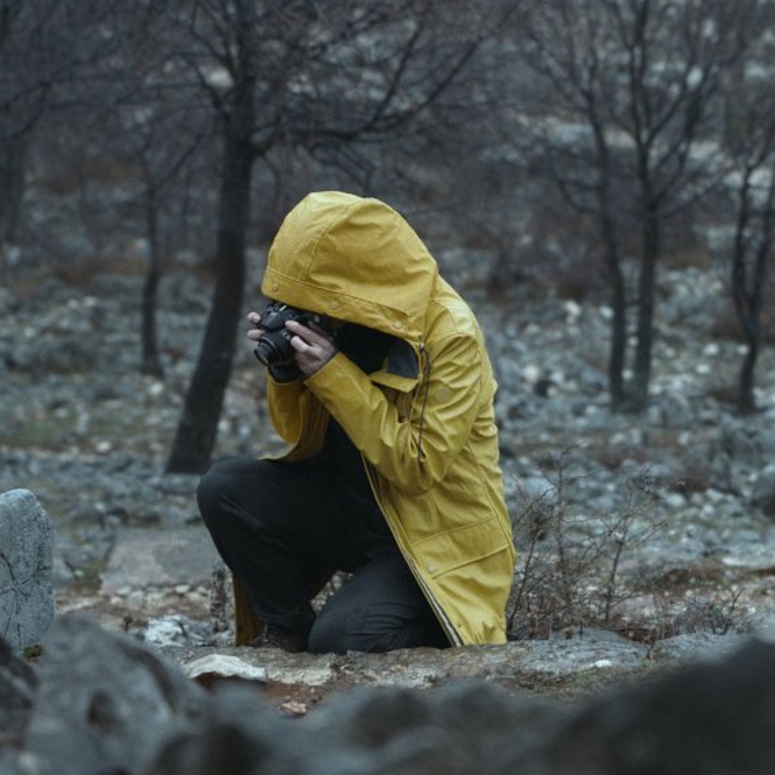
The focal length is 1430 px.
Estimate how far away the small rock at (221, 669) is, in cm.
392.2
